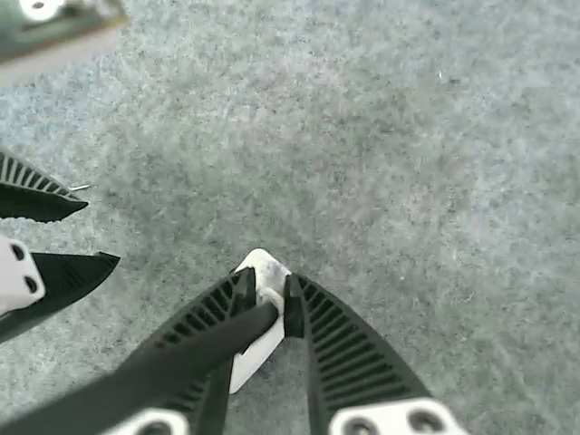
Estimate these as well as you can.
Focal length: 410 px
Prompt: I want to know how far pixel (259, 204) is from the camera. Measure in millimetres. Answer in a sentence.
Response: From where the picture was taken, pixel (259, 204) is about 182 millimetres away.

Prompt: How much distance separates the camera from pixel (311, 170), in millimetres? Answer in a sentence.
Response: Along the camera's viewing axis, pixel (311, 170) is 183 millimetres out.

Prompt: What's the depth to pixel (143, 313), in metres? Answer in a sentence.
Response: Looking through the camera, pixel (143, 313) is about 0.176 metres away.

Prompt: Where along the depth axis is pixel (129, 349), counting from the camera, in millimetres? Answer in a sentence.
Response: The estimated depth of pixel (129, 349) from the camera is 173 millimetres.

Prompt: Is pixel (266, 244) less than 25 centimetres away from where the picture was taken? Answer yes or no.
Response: yes

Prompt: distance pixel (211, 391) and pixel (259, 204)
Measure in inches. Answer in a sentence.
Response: A straight line from pixel (211, 391) to pixel (259, 204) would be 4.1 inches long.

